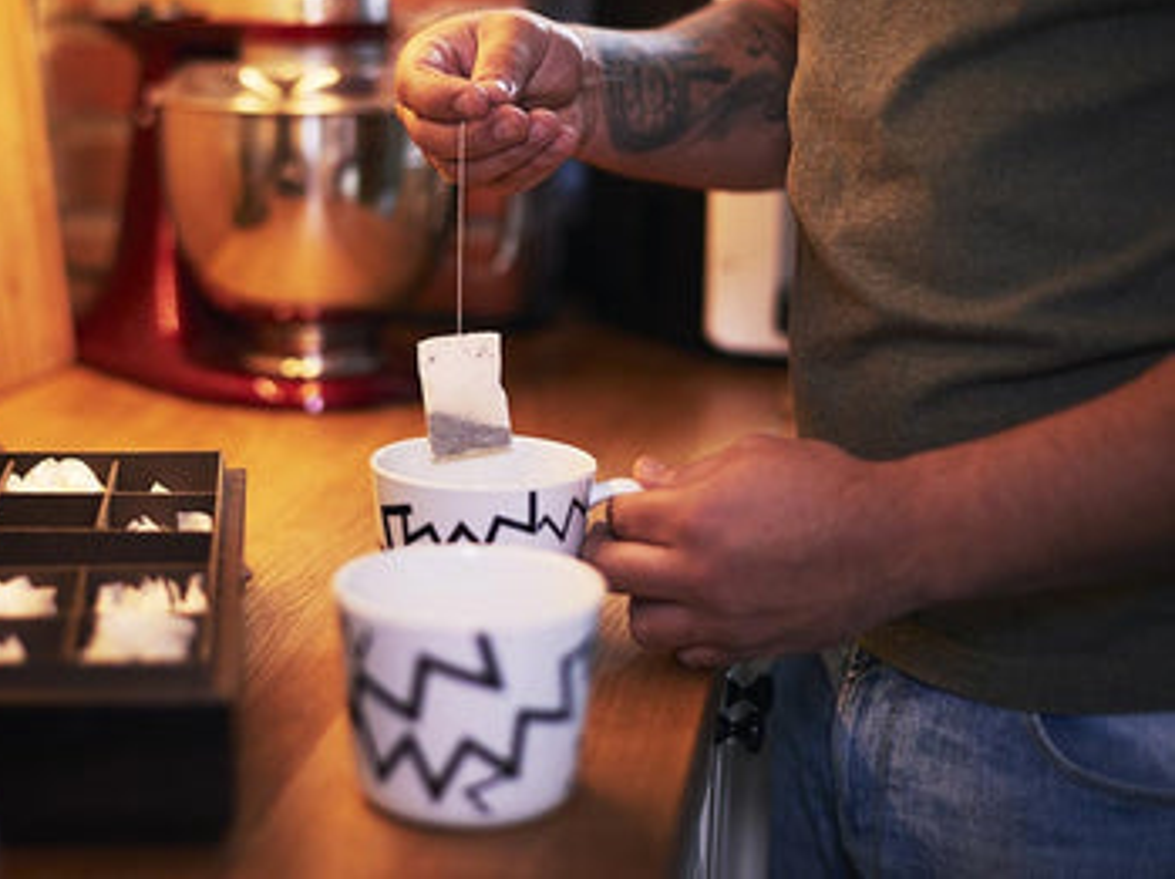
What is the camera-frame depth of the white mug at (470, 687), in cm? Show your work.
Edges: (470, 545), (470, 829)
Physical size across the line of sight ≈ 10.4 cm
Size in pixels = 829 − 545 = 284 px
Focal length ≈ 1830 px
Distance from the camera = focal length × physical size / size in pixels = 1830 × 10.4 / 284 = 67.0 cm
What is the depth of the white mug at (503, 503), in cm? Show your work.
Edges: (371, 479), (639, 488)
Physical size across the line of sight ≈ 12.6 cm
Size in pixels = √((639 − 371)² + (488 − 479)²) = 268 px
Distance from the camera = focal length × physical size / size in pixels = 1830 × 12.6 / 268 = 86.0 cm
